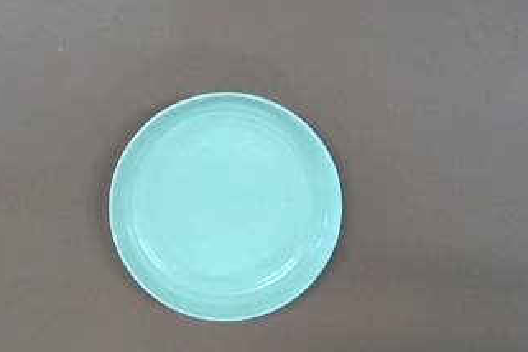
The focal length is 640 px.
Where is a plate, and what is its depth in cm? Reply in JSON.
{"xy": [226, 186], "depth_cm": 55.7}
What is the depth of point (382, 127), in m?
0.545
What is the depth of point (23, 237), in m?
0.578
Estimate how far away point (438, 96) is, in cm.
53.8
